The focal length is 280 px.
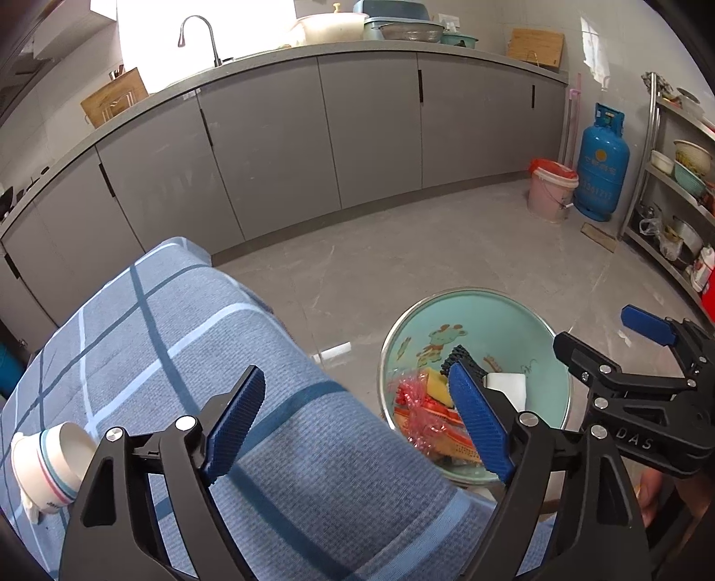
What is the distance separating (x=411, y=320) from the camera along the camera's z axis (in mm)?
293

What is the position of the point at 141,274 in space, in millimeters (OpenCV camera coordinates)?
(-264, -23, 269)

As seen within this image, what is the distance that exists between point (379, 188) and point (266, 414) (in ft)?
3.72

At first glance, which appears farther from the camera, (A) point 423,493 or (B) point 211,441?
(A) point 423,493

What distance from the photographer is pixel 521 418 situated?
66 millimetres

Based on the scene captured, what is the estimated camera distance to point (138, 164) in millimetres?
666

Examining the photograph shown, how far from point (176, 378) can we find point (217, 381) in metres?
0.04

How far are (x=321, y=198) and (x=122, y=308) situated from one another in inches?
37.02

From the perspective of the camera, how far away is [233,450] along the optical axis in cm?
7.5

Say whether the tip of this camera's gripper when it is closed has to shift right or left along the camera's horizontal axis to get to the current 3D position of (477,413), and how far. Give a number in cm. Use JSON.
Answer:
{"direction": "right", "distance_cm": 4.3}

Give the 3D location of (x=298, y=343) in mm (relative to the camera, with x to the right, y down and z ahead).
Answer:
(-163, 148, 793)

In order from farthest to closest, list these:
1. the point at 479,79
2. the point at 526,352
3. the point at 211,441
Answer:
the point at 479,79 → the point at 526,352 → the point at 211,441

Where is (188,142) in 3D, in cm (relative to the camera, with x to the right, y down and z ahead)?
(-56.3, -51.3, 71.3)

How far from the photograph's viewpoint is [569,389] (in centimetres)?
21.7

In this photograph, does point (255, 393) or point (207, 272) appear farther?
point (207, 272)

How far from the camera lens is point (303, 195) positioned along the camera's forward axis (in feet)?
3.38

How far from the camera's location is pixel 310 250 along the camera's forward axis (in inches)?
42.91

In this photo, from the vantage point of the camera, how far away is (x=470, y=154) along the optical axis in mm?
1167

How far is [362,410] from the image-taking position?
156mm

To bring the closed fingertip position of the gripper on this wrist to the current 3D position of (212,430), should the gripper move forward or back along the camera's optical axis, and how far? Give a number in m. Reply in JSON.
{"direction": "back", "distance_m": 0.063}

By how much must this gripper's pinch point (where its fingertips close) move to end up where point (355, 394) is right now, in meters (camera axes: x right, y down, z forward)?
(0.005, 0.219, 0.534)

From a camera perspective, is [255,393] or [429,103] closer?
[255,393]

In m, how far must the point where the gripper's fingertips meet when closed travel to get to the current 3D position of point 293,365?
0.06

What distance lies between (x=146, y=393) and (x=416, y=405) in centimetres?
29.8

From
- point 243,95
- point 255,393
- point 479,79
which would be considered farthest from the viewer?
point 479,79

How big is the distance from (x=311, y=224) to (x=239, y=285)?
918 mm

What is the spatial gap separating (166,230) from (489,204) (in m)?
1.47
